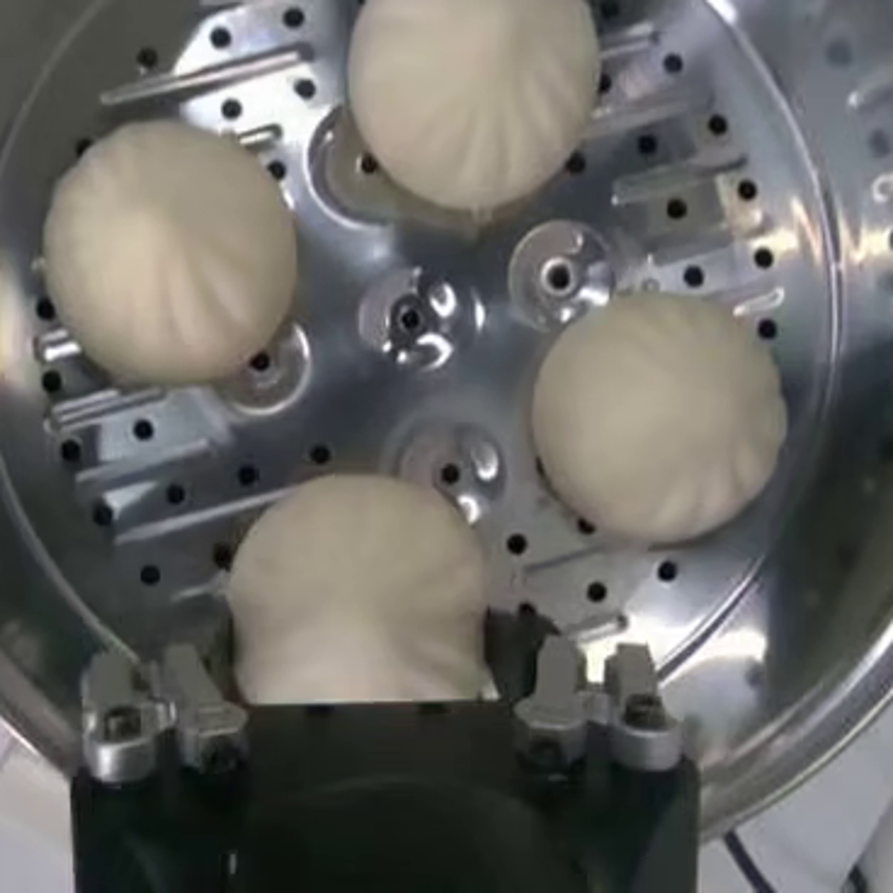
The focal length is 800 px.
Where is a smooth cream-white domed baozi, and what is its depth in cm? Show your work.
Position in the image: (171, 236)
Edge pixels: (169, 122), (169, 382)
Size in pixels = 382 - 122 = 260 px
True size: about 7.3 cm
Depth = focal length * true size / size in pixels = 800 * 7.3 / 260 = 22.5 cm
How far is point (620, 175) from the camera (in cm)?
25.7
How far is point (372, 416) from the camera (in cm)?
26.1
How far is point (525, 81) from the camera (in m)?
0.227
